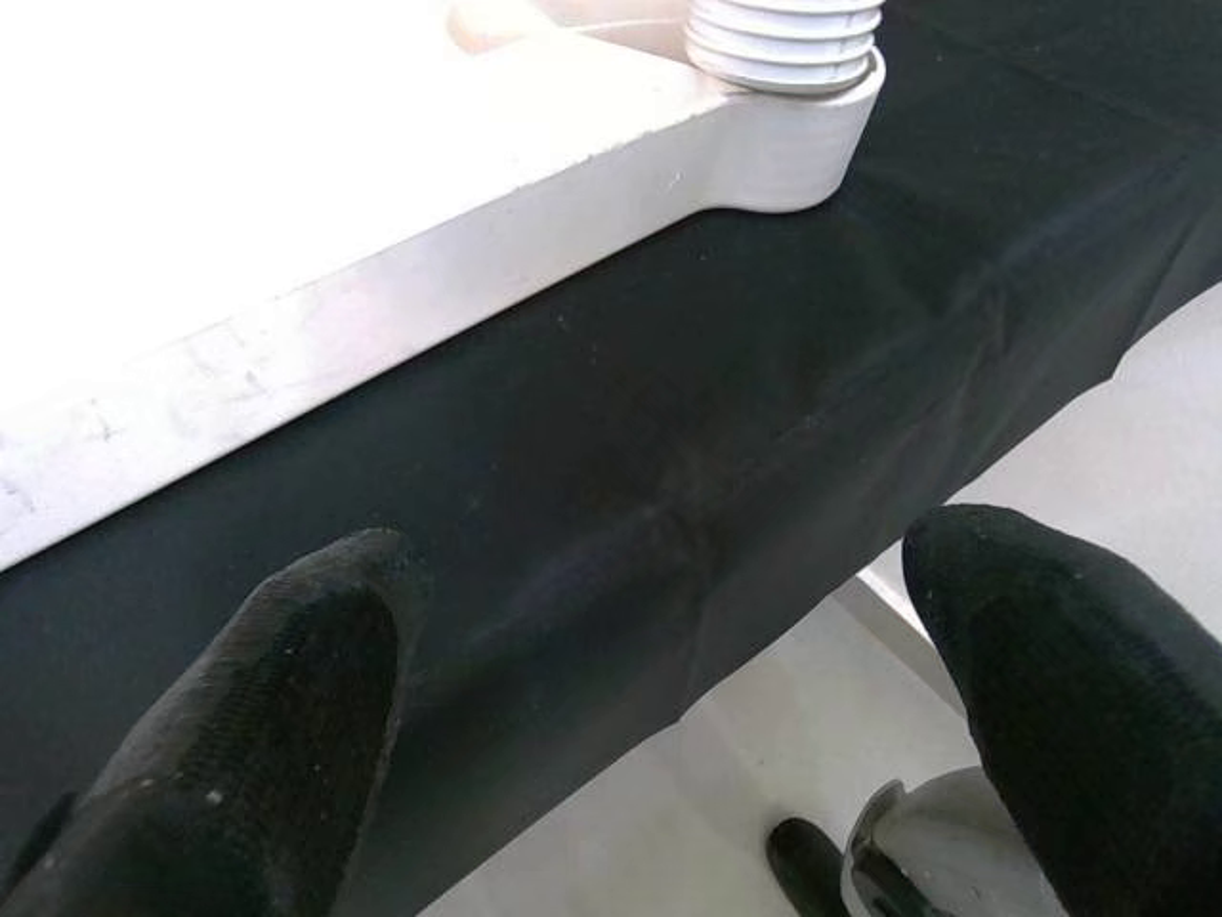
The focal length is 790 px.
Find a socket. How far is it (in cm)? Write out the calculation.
Pixel: (789, 75)
Endpoints: (686, 47), (873, 47)
Size in pixels = 873 - 686 = 187 px
Physical size ≈ 5.2 cm
Distance from the camera = focal length · physical size / size in pixels = 790 · 5.2 / 187 = 22.0 cm
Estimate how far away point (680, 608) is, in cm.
18.5
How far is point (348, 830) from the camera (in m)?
0.07
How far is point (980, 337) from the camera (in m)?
0.23
